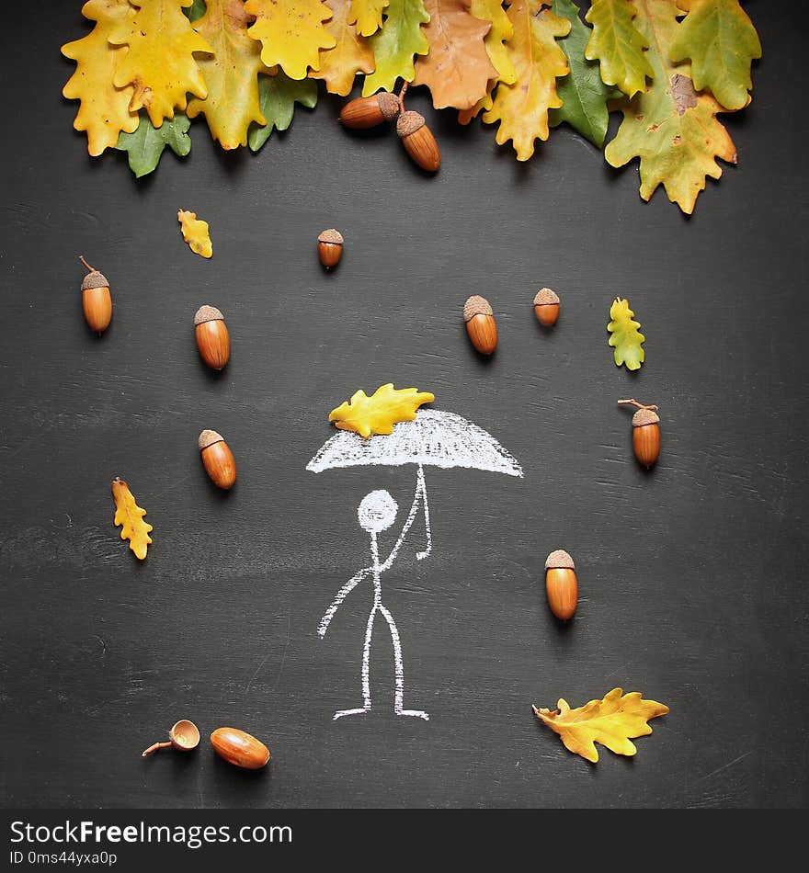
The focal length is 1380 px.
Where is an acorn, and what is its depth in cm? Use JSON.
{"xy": [96, 299], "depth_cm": 62.6}
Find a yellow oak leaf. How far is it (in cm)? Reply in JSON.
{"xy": [603, 722], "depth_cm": 61.5}
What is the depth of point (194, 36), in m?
0.622
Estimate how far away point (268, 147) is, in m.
0.639
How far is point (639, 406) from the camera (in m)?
0.633
